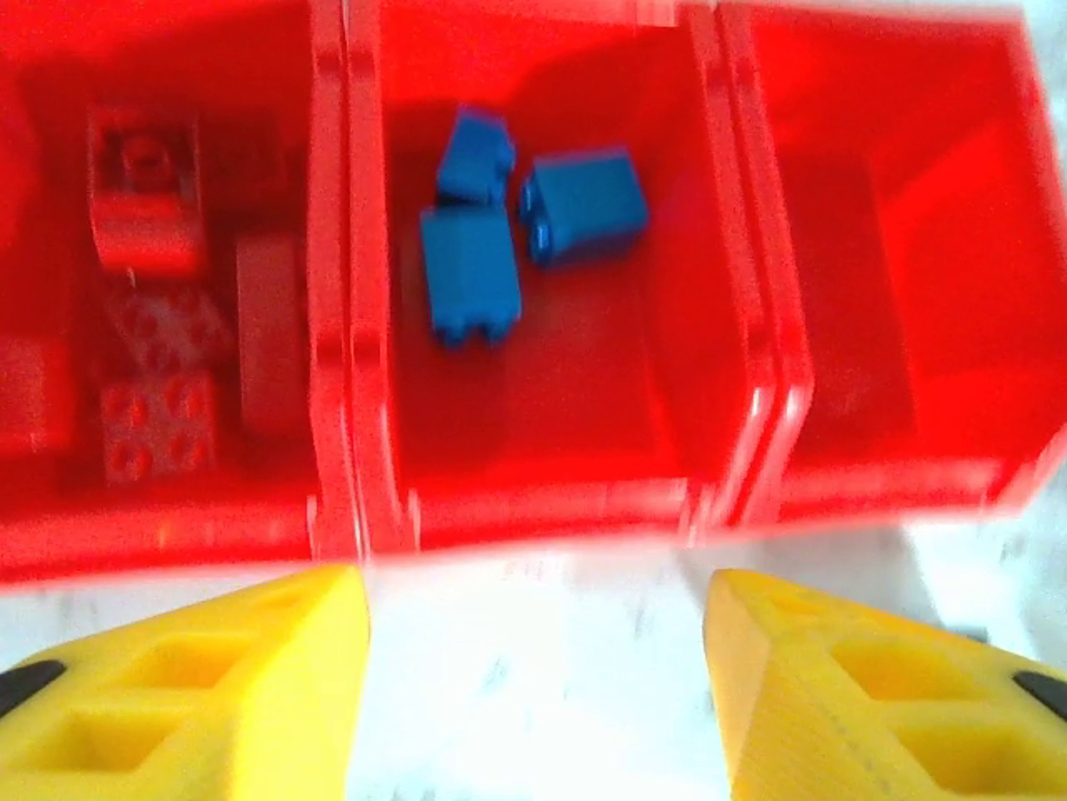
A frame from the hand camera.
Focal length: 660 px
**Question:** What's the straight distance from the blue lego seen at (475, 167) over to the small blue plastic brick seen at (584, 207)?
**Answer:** 42 mm

